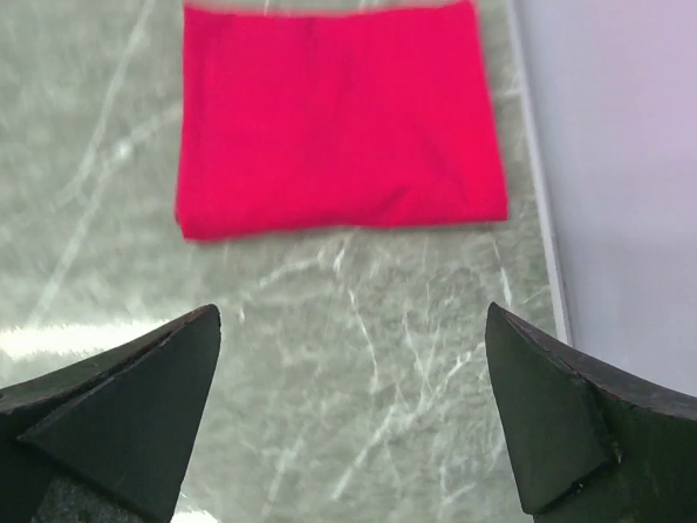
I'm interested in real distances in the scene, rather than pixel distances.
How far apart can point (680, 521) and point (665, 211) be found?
0.277 metres

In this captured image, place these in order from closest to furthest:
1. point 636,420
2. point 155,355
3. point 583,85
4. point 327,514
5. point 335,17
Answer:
point 636,420, point 155,355, point 327,514, point 583,85, point 335,17

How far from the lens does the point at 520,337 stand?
0.113 metres

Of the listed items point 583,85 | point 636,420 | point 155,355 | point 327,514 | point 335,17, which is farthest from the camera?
point 335,17

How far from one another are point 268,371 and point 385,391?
3.69 inches

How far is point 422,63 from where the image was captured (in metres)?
0.401

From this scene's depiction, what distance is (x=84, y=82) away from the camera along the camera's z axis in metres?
0.430

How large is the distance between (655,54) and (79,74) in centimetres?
47.2

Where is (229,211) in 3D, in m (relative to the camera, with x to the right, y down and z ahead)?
(-0.094, -0.039, 0.366)

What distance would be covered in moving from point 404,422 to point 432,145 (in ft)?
0.737

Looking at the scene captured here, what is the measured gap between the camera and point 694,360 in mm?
263

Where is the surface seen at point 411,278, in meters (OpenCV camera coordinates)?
(0.053, 0.014, 0.387)

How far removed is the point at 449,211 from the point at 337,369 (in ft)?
0.514

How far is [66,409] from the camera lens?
0.077m

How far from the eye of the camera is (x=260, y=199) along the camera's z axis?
36.8 centimetres

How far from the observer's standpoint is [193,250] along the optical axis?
391 millimetres

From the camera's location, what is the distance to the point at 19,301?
0.378 metres

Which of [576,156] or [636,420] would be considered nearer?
[636,420]

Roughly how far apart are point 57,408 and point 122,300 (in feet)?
1.094

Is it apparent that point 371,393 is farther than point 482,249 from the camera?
No

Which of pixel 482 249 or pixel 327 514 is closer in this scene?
pixel 327 514

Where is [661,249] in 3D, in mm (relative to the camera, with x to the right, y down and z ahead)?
(200, -8, 285)

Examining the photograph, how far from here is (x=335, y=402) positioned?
36.1 centimetres
